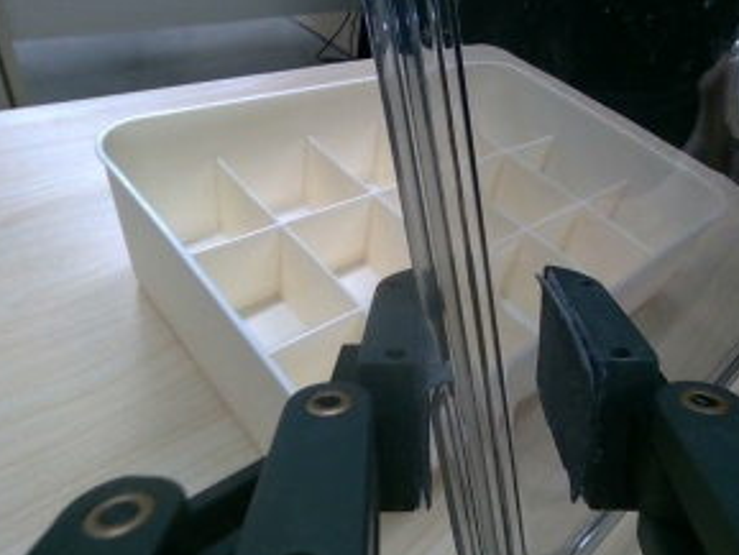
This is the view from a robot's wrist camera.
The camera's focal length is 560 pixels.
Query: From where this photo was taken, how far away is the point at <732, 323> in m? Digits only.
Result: 0.224
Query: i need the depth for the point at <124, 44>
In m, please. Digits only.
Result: 1.835
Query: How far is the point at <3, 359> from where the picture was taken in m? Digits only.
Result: 0.256
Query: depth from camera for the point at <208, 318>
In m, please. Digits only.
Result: 0.215
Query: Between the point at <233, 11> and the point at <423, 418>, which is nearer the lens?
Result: point at <423, 418>
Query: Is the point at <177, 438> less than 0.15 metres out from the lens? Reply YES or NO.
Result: NO.
